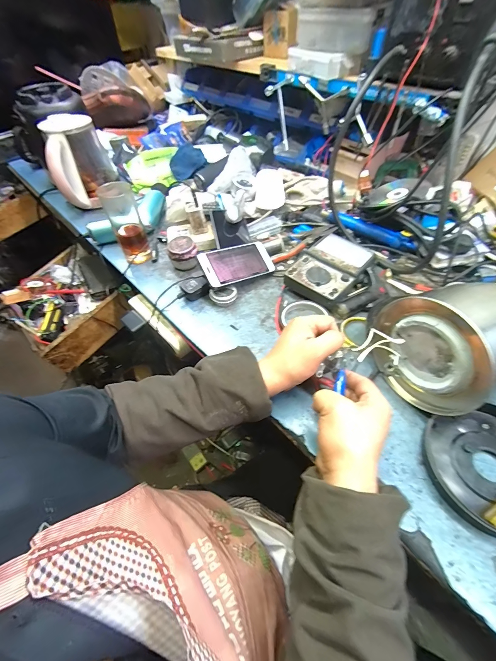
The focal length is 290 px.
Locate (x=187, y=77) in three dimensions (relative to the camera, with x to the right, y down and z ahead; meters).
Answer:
(-0.226, -0.942, 1.077)

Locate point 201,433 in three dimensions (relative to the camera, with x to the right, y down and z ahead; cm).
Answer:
(-6.2, 13.7, 38.5)

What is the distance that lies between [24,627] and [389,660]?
0.839 ft

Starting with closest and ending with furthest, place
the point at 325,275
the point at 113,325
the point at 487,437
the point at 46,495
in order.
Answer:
the point at 46,495
the point at 487,437
the point at 325,275
the point at 113,325

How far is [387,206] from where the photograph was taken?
58.3 centimetres

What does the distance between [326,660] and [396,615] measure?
67 mm

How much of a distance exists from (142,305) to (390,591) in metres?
0.57

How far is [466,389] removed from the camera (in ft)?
1.13

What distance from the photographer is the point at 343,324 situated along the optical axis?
1.678 ft

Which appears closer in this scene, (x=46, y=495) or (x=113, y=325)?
(x=46, y=495)

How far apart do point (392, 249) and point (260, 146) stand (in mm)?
475

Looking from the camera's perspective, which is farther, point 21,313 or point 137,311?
point 21,313

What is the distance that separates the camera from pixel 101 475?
10.47 inches

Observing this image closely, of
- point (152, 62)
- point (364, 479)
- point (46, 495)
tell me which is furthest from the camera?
point (152, 62)

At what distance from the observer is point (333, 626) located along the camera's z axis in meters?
0.24

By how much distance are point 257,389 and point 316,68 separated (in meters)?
0.72

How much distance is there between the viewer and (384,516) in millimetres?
261

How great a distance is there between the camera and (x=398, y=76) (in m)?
0.55

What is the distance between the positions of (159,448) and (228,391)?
120mm

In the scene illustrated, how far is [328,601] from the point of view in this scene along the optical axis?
0.25m

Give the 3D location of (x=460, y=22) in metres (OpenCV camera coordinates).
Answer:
(0.327, -0.474, 0.446)

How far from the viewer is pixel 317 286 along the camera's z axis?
1.734 feet
